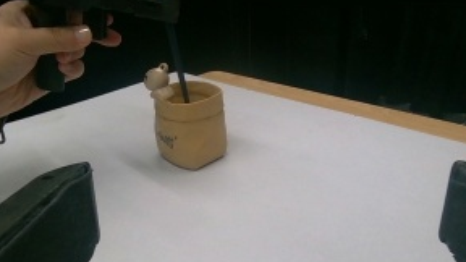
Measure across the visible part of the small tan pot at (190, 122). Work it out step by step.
Real span ≈ 7.4 cm
Edge pixels: (155, 127), (223, 123)
Span in the image = √((223 - 155)² + (127 - 123)²) = 68 px
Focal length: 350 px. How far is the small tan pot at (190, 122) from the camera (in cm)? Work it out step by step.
Depth = focal length · real span / span in the image = 350 · 7.4 / 68 = 38.1 cm
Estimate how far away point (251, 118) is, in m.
0.499
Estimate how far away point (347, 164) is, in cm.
37.7
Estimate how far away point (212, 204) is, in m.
0.327
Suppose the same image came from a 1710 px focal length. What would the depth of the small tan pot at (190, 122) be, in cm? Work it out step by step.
Depth = focal length · real span / span in the image = 1710 · 7.4 / 68 = 186.1 cm
